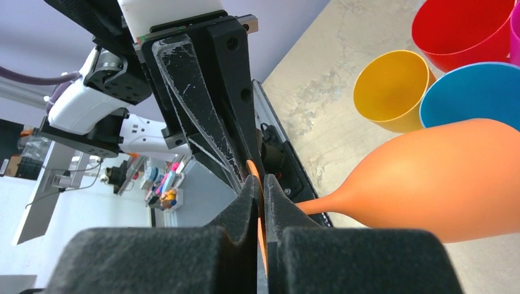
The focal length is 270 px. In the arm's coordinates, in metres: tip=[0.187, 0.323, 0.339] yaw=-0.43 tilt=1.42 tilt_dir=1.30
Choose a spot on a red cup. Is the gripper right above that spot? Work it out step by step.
Red cup: at (461, 29)
Going straight down, the gripper lands at: (316, 195)
Error right in the image ~ 0.105 m
Error up in the image ~ 0.196 m
Image right, in the arm's axes = (cos(yaw), sin(yaw)) = (cos(-0.43), sin(-0.43)) = (0.909, -0.417)
Image up, in the arm's axes = (-sin(yaw), cos(yaw)) = (0.417, 0.909)
Move = error right * image right + error up * image up = 0.105 * (0.909, -0.417) + 0.196 * (0.417, 0.909) = (0.177, 0.134) m
Goal = tip + move = (0.187, 0.323) + (0.177, 0.134) = (0.364, 0.457) m
Length of the move = sqrt(0.177**2 + 0.134**2) = 0.222 m
Lined up (within 0.02 m)? 0.222 >= 0.02, so no
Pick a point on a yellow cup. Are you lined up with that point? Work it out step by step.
Yellow cup: at (396, 79)
Going straight down, the gripper lands at: (316, 195)
Error right in the image ~ 0.029 m
Error up in the image ~ 0.170 m
Image right, in the arm's axes = (cos(yaw), sin(yaw)) = (cos(-0.43), sin(-0.43)) = (0.909, -0.417)
Image up, in the arm's axes = (-sin(yaw), cos(yaw)) = (0.417, 0.909)
Move = error right * image right + error up * image up = 0.029 * (0.909, -0.417) + 0.170 * (0.417, 0.909) = (0.097, 0.142) m
Goal = tip + move = (0.187, 0.323) + (0.097, 0.142) = (0.284, 0.465) m
Length of the move = sqrt(0.097**2 + 0.142**2) = 0.172 m
Lined up (within 0.02 m)? 0.172 >= 0.02, so no
